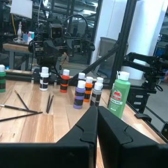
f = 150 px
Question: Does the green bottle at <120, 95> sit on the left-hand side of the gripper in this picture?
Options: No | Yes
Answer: No

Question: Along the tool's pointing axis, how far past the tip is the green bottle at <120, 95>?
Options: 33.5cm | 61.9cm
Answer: 33.5cm

